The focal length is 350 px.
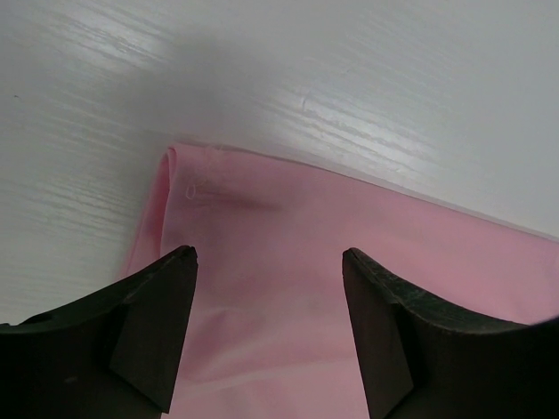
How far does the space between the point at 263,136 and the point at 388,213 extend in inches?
3.37

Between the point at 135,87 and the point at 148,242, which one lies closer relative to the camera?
the point at 135,87

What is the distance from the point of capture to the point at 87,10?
13.3 centimetres

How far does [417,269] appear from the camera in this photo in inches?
8.58

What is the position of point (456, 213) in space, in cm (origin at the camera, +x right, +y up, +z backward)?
(10.9, -0.3, -21.2)

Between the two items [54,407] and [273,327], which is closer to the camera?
[54,407]

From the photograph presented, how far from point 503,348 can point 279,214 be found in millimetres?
140

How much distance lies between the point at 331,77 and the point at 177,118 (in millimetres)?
74

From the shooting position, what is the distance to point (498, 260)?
235 mm

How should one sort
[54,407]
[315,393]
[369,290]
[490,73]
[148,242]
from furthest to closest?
1. [315,393]
2. [490,73]
3. [148,242]
4. [369,290]
5. [54,407]

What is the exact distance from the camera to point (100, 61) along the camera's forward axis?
0.456ft

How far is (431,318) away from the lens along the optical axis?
0.231 feet

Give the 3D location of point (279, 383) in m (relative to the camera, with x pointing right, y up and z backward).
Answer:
(0.000, -0.110, -0.218)

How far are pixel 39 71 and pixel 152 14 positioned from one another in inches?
1.92

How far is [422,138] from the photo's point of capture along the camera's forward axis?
189 millimetres

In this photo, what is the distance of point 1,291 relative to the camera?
157 millimetres

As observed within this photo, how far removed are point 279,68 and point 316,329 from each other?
0.149 meters

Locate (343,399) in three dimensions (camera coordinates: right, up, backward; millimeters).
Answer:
(44, -133, -238)

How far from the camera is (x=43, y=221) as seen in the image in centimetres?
15.2

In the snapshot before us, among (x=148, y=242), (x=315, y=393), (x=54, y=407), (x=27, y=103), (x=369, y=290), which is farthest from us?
(x=315, y=393)

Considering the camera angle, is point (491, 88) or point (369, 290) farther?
point (491, 88)

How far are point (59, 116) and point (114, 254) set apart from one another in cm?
6.5

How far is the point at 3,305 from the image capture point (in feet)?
0.522
